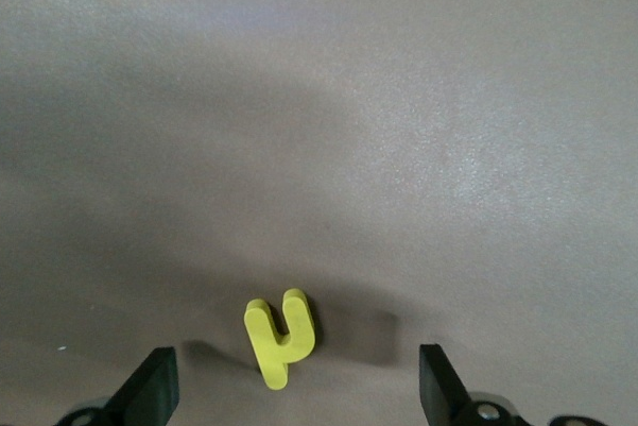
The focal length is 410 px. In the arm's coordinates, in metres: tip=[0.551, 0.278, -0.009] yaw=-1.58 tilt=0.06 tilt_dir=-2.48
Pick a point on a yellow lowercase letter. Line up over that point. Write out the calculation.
Yellow lowercase letter: pixel (281, 340)
Going straight down, the gripper lands at: (298, 351)
Gap right in the image ~ -0.006 m
Gap up in the image ~ 0.008 m
Image right, in the arm's axes = (cos(yaw), sin(yaw)) = (cos(-1.58), sin(-1.58)) = (-0.009, -1.000)
Image up, in the arm's axes = (-sin(yaw), cos(yaw)) = (1.000, -0.009)
Move = gap right * image right + gap up * image up = -0.006 * (-0.009, -1.000) + 0.008 * (1.000, -0.009) = (0.008, 0.006) m
Goal = tip + move = (0.551, 0.278) + (0.008, 0.006) = (0.559, 0.284) m
Distance to move = sqrt(0.008**2 + 0.006**2) = 0.010 m
Already lined up (within 0.02 m)? 0.010 < 0.02, so yes
